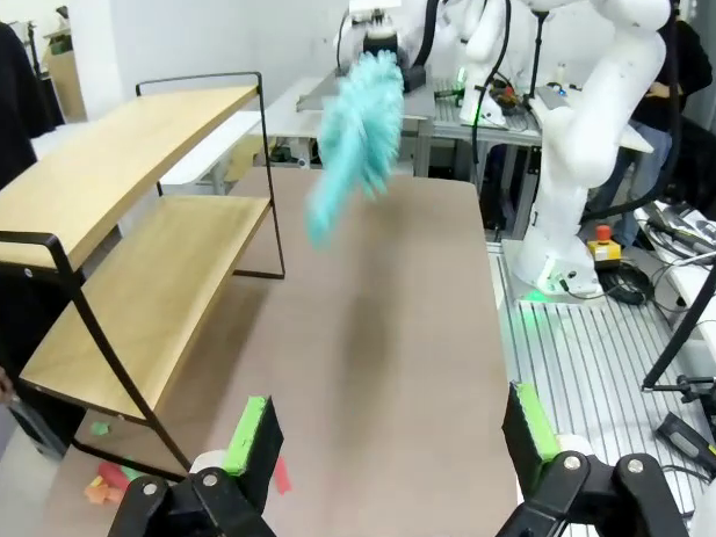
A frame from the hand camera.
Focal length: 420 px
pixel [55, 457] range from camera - 119.2 centimetres
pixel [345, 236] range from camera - 85.1 centimetres
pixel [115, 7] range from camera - 138.0 centimetres
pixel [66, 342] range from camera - 40.4 centimetres
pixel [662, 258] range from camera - 88.4 centimetres
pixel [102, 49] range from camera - 147.9 centimetres
